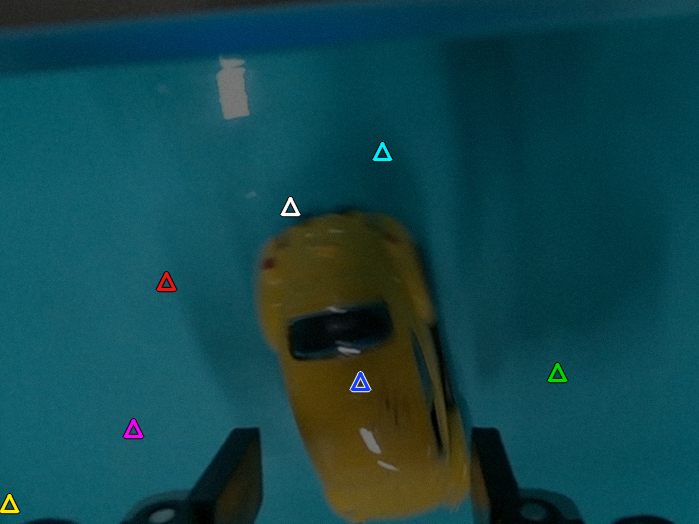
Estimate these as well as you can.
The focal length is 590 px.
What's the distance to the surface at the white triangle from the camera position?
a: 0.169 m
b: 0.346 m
a
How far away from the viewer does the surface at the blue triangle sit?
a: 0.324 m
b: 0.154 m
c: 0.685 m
b
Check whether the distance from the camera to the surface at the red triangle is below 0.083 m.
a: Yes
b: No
b
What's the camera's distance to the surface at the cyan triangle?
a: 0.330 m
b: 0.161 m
b
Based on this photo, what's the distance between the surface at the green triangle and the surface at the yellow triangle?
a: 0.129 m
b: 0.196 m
b
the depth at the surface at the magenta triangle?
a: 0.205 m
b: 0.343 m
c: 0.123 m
a
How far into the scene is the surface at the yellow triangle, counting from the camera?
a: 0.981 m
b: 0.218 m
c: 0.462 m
b
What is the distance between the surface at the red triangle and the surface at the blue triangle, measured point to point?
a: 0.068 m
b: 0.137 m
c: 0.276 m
a
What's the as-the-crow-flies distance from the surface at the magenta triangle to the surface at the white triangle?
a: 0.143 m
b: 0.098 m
b
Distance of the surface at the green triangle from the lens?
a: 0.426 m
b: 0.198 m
b
